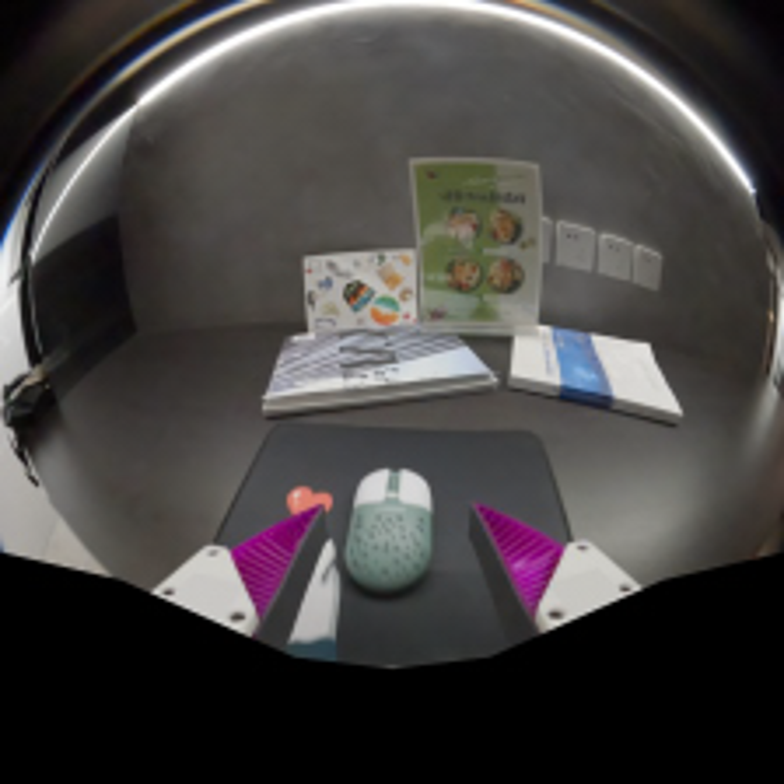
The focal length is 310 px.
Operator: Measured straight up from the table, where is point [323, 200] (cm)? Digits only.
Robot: 26.0
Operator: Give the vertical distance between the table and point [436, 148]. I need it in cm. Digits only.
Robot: 35.8
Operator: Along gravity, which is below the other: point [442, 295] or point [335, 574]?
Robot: point [335, 574]
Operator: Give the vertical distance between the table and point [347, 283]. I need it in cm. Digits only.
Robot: 9.4
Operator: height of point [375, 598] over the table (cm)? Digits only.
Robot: 0.0
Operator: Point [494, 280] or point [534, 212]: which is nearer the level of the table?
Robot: point [494, 280]
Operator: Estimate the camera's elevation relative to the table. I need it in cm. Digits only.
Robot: 21.7
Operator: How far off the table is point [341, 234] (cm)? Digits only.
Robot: 18.6
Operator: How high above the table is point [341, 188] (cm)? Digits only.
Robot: 28.2
